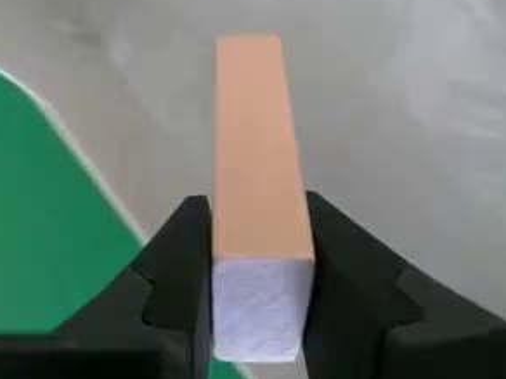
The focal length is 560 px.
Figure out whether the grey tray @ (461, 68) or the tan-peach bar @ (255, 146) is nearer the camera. The tan-peach bar
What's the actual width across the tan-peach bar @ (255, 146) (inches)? About 0.6 in
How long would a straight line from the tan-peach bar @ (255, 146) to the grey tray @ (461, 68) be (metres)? About 0.097 m
